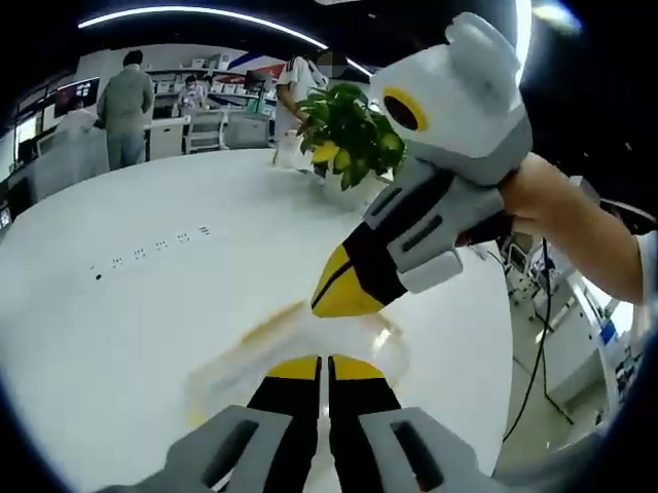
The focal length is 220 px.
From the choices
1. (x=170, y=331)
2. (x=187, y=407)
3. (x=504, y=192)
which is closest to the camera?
(x=504, y=192)

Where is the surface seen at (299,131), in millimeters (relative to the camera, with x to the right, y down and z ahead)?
(-66, -322, 505)

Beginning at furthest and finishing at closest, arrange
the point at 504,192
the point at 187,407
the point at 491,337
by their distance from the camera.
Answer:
1. the point at 491,337
2. the point at 187,407
3. the point at 504,192

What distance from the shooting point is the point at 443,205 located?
92 mm

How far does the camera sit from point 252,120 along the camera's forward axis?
219.3cm

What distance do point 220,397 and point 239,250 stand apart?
0.228 metres

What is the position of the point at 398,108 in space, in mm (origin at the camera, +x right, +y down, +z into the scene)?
(35, -69, 81)

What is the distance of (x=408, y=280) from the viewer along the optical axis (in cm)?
9.6

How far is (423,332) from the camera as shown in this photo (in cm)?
28.9

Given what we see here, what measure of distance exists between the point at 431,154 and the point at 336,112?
1.305 ft

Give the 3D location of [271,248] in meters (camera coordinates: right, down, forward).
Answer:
(-0.088, -0.011, 0.355)

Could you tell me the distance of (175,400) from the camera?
13.1 centimetres

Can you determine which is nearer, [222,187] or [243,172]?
[222,187]

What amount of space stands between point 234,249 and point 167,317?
0.522 ft

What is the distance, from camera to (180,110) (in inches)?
121.24

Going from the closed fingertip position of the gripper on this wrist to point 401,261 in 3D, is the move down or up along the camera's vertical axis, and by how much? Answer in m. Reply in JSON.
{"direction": "up", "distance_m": 0.047}

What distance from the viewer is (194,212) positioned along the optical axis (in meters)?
0.377

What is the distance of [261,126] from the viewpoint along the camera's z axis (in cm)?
228.3

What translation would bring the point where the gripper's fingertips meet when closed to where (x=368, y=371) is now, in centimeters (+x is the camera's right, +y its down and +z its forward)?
(2.2, 0.2, -3.7)

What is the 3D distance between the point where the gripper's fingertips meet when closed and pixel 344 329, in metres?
0.149

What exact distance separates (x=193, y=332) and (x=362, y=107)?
522 mm

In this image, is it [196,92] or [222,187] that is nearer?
[222,187]

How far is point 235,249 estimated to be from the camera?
327 mm

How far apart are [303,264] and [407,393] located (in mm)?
242

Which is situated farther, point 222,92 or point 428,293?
point 222,92

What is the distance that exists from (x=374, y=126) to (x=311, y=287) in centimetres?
34.6

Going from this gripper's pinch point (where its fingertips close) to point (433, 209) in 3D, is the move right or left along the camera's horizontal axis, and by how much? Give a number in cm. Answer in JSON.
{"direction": "right", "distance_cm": 5.6}
